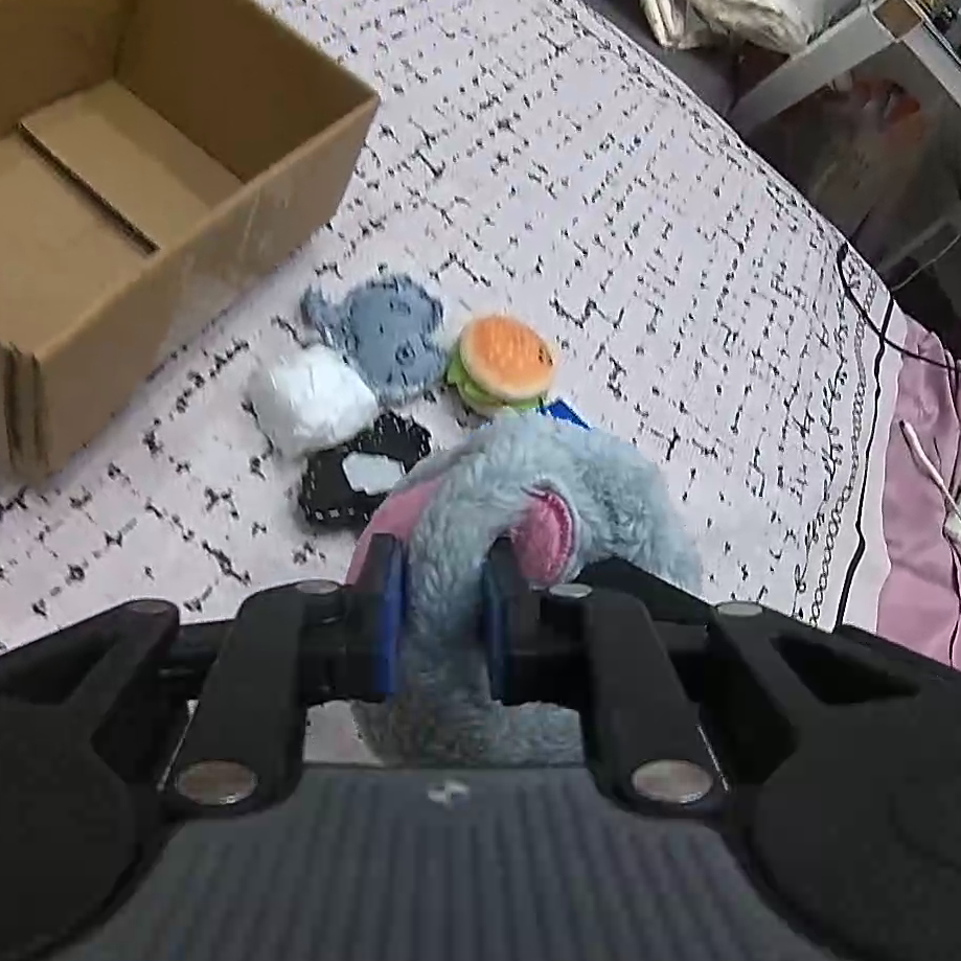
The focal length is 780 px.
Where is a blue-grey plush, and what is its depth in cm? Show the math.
Position in the image: (386, 325)
Opposite edges: (352, 290), (438, 382)
Apparent size = sqrt((438 - 352)**2 + (382 - 290)**2) = 126 px
True size ~ 6.0 cm
Depth = focal length * true size / apparent size = 780 * 6.0 / 126 = 37.1 cm
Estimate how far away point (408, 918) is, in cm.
4.5
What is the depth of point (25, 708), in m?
0.06
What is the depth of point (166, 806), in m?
0.06
